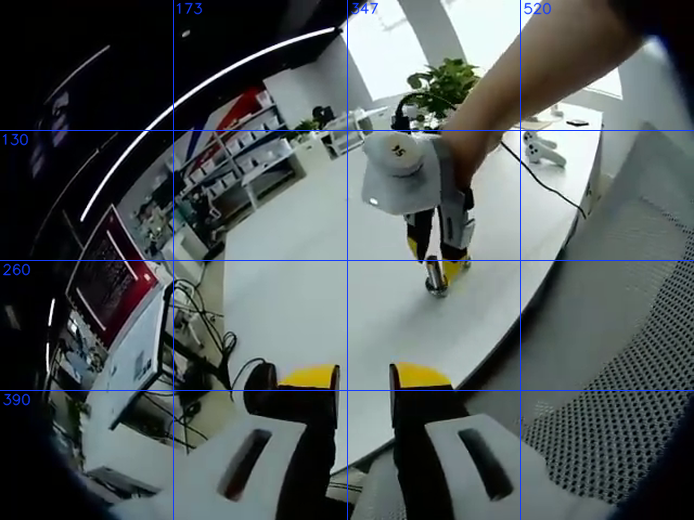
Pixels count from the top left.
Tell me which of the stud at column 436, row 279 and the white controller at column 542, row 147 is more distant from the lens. white controller
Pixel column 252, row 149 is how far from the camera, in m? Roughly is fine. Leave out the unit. 4.36
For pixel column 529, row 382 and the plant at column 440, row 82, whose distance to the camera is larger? plant at column 440, row 82
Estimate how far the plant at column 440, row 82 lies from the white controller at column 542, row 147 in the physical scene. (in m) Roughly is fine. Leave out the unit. 0.59
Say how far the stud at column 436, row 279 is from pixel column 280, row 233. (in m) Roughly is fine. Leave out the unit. 0.59
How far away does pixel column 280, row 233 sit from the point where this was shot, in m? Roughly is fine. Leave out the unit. 0.74
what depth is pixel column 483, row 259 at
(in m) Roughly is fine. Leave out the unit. 0.34
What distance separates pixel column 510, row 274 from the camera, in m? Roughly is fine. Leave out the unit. 0.30
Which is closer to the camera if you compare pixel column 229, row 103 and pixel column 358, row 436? pixel column 358, row 436
